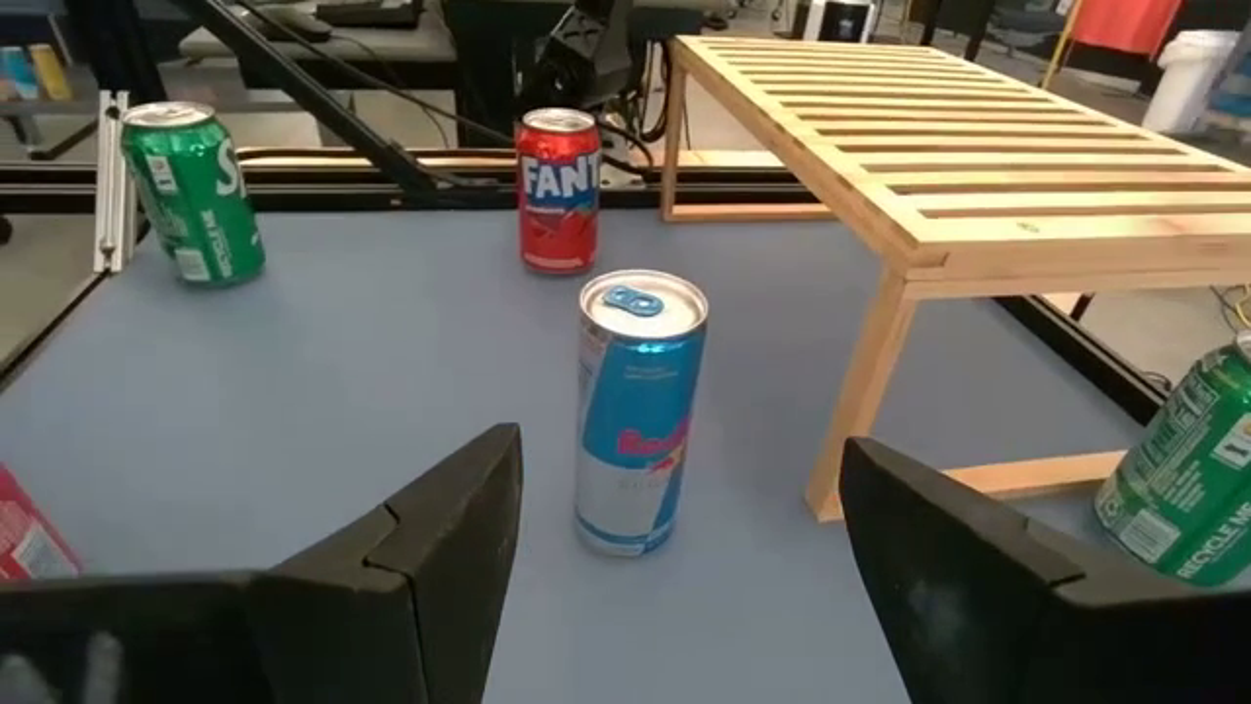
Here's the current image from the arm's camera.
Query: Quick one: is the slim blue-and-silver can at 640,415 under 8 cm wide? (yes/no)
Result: Yes
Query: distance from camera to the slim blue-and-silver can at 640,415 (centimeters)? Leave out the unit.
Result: 26
